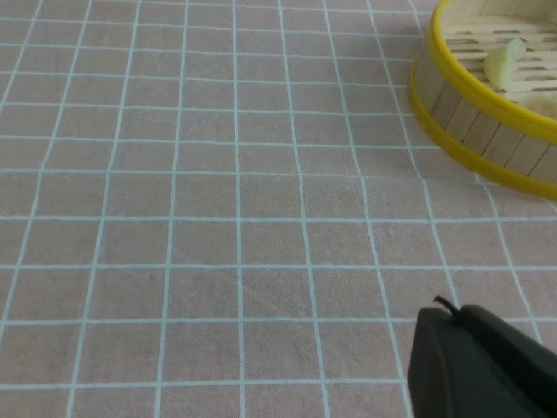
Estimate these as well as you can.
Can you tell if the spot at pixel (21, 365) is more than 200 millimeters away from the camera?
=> Yes
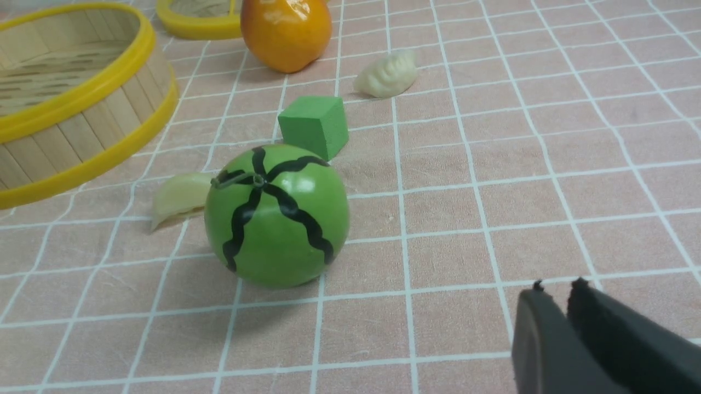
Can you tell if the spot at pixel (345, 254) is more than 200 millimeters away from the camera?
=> Yes
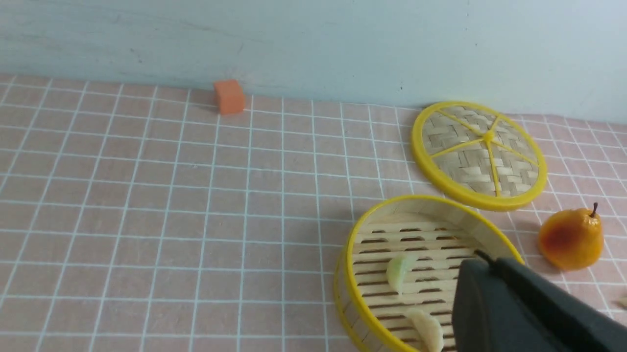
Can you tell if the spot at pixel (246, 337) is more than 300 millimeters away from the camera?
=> Yes
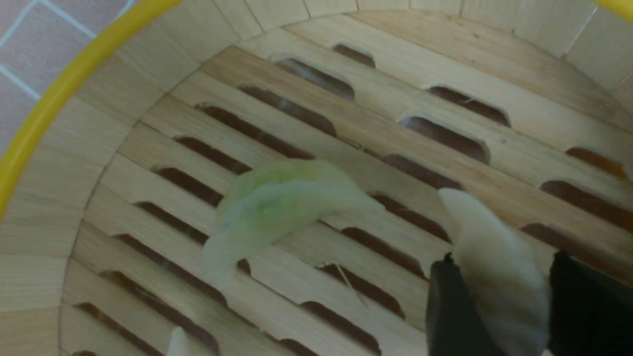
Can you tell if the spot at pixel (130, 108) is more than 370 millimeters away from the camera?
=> No
